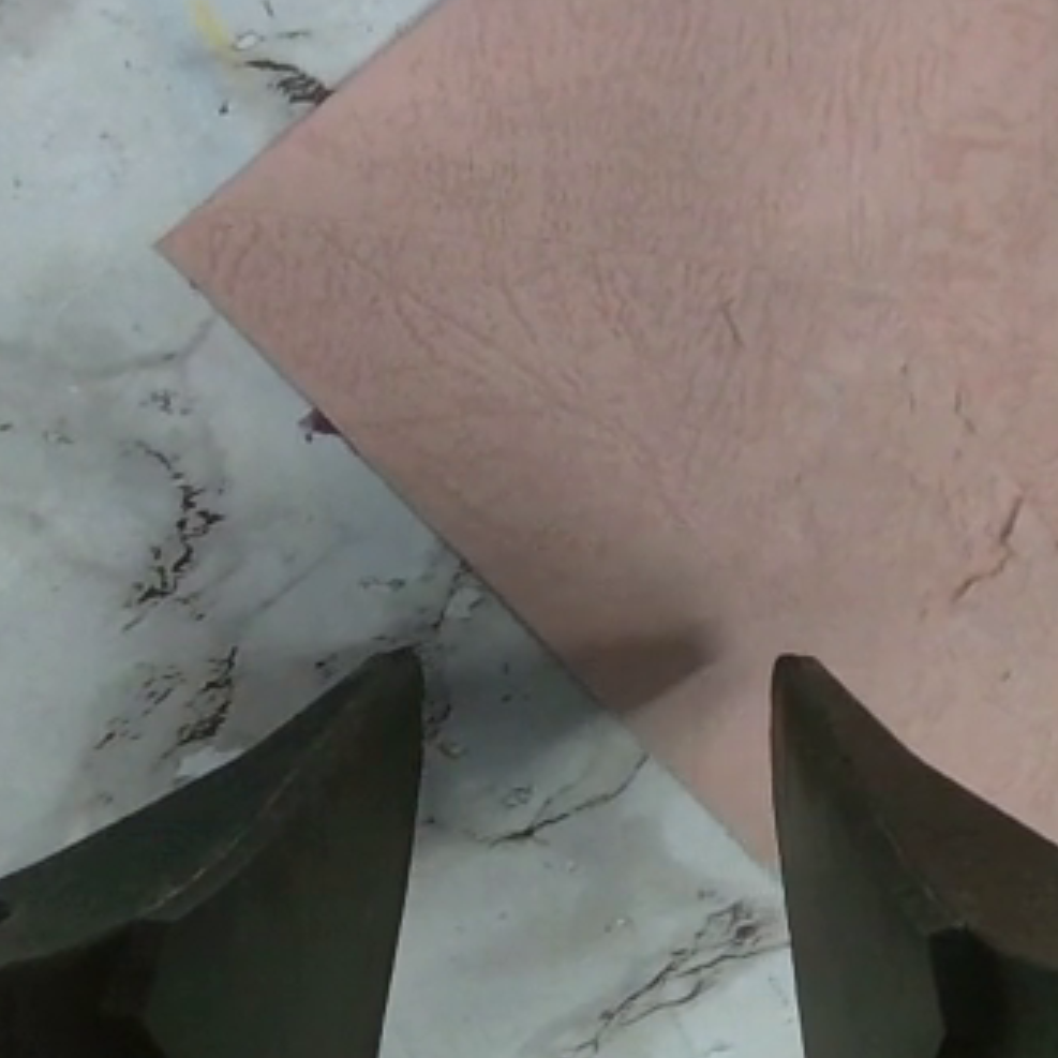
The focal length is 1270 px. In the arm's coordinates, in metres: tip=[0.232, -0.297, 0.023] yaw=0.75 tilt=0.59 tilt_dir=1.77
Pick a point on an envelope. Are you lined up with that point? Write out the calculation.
Envelope: pixel (721, 258)
Going straight down, the gripper lands at: (570, 647)
Error right in the image: about 0.019 m
Error up in the image: about 0.047 m
Image right, in the arm's axes = (cos(yaw), sin(yaw)) = (cos(0.75), sin(0.75)) = (0.732, 0.682)
Image up, in the arm's axes = (-sin(yaw), cos(yaw)) = (-0.682, 0.732)
Move = error right * image right + error up * image up = 0.019 * (0.732, 0.682) + 0.047 * (-0.682, 0.732) = (-0.018, 0.047) m
Goal = tip + move = (0.232, -0.297) + (-0.018, 0.047) = (0.214, -0.250) m
Length of the move = sqrt((-0.018)^2 + 0.047^2) = 0.050 m
Lined up (within 0.02 m)? 0.050 >= 0.02, so no
